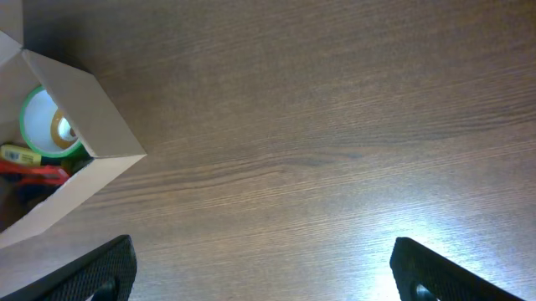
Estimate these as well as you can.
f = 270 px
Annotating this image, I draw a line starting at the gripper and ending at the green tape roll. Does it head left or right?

left

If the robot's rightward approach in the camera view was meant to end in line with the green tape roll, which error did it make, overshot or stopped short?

overshot

